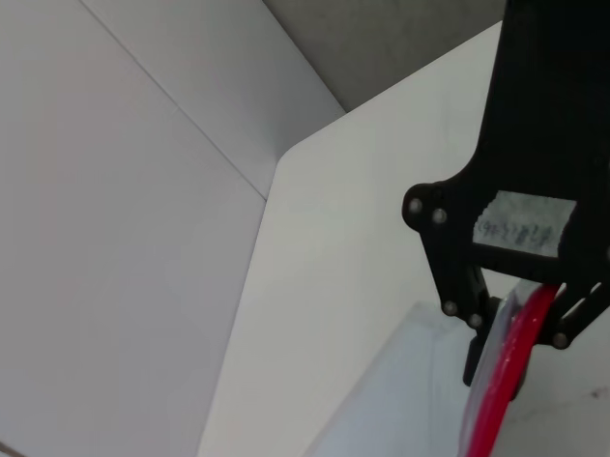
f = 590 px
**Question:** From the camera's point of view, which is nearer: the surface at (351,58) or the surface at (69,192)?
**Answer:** the surface at (69,192)

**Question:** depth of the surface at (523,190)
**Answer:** 6.6 inches

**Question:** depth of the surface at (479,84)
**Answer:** 20.0 inches

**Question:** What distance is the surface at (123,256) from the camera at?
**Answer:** 18.6 inches

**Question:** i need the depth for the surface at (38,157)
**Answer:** 17.3 inches

